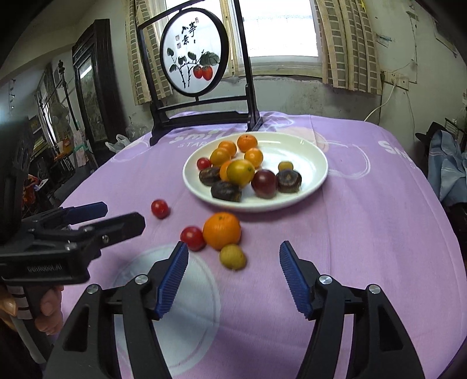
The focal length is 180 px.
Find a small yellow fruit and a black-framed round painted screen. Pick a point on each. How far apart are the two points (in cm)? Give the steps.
Small yellow fruit: pixel (232, 256), depth ≈ 18.4 cm
Black-framed round painted screen: pixel (194, 58), depth ≈ 38.5 cm
Difference across the image ≈ 47.1 cm
Depth difference = 38.5 − 18.4 = 20.1 cm
Total distance = √(difference across the image² + depth difference²) = √(47.1² + 20.1²) = 51.2 cm
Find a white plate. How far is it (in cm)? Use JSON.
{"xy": [309, 157], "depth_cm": 31.7}
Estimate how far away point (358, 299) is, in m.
0.062
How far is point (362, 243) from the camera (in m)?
0.180
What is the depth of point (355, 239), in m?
0.187
